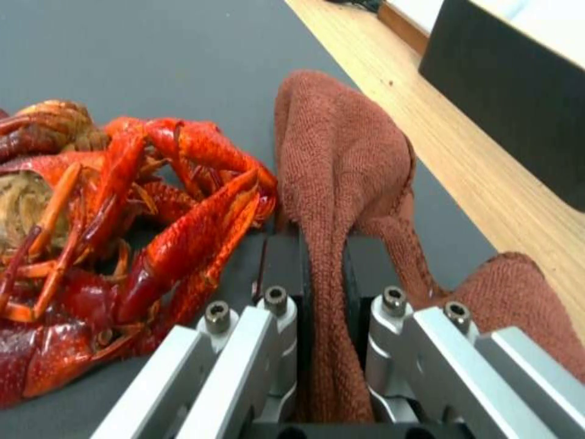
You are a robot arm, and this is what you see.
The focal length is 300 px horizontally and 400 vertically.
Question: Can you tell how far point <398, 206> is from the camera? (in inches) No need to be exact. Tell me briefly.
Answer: Point <398, 206> sits about 6 inches away.

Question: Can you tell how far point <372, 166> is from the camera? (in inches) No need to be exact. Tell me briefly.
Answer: The depth is 5 inches.

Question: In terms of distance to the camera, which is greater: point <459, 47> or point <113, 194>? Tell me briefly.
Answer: My answer is point <459, 47>.

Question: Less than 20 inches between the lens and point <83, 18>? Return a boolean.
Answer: True

